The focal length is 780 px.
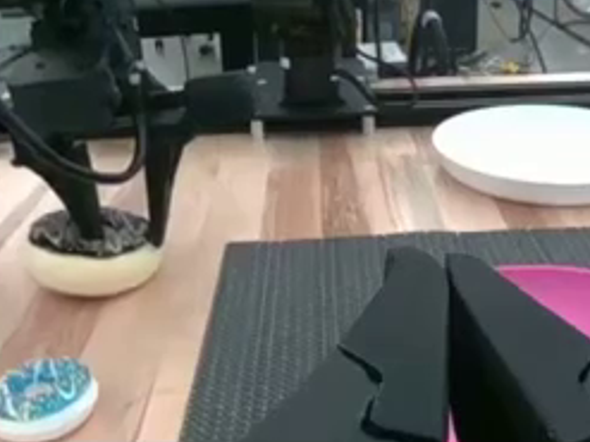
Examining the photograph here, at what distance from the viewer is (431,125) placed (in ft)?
2.453

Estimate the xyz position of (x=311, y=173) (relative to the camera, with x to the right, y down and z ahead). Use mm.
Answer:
(15, -41, 652)

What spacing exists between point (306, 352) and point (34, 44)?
0.226 meters

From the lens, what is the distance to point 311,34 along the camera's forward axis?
2.384 feet

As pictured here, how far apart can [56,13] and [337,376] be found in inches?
16.25

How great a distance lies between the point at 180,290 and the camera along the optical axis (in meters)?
0.490

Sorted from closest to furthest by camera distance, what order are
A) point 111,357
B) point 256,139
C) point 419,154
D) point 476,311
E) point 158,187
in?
point 476,311 < point 111,357 < point 158,187 < point 419,154 < point 256,139

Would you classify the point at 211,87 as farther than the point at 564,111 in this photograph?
No

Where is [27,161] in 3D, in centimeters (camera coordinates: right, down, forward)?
(-15.2, -3.5, 46.3)

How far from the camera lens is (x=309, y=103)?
75.6 centimetres

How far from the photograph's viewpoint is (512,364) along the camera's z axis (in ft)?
0.241

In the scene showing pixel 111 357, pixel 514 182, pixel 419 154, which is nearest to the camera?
pixel 111 357

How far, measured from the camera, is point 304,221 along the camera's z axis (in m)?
0.569

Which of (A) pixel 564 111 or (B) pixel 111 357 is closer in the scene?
(B) pixel 111 357

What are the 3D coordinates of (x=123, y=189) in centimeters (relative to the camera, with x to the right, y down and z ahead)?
(-13.1, -2.5, 61.7)

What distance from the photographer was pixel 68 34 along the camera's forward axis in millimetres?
440

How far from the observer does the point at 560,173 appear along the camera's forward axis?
0.582 metres

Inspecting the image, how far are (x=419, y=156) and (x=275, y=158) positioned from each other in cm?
12.5

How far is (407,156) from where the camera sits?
2.216 ft

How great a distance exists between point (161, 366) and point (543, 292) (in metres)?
0.207

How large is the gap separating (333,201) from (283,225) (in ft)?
0.178

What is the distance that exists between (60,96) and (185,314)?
0.464 feet
